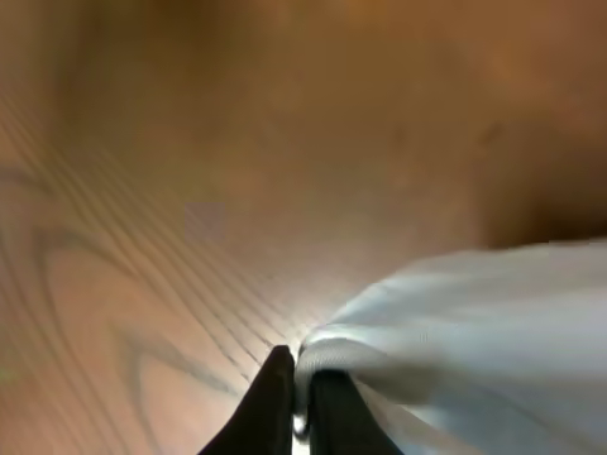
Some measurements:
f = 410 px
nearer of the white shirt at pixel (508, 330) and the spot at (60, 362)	The white shirt at pixel (508, 330).
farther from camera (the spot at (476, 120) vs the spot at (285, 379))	The spot at (476, 120).
